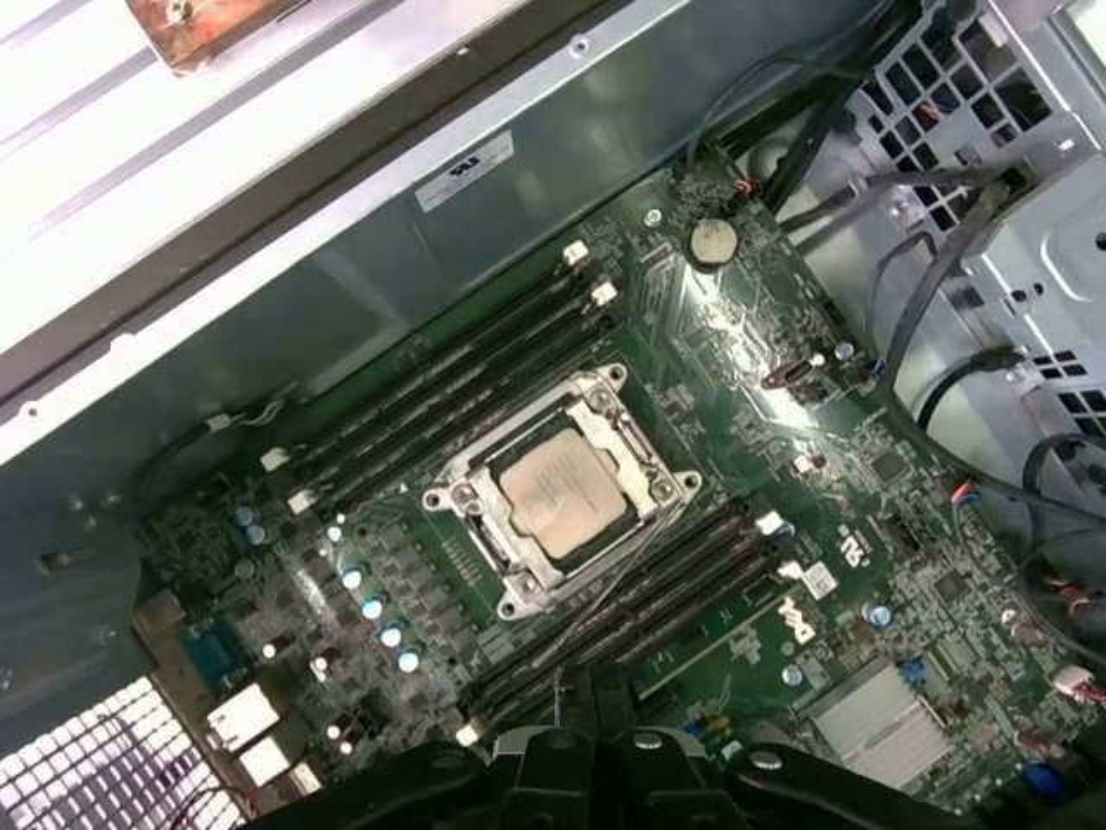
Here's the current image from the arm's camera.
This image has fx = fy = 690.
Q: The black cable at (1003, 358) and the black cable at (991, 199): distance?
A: 104 mm
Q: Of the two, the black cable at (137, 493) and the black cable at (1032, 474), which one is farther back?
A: the black cable at (1032, 474)
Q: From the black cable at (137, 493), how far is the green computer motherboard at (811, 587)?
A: 267 mm
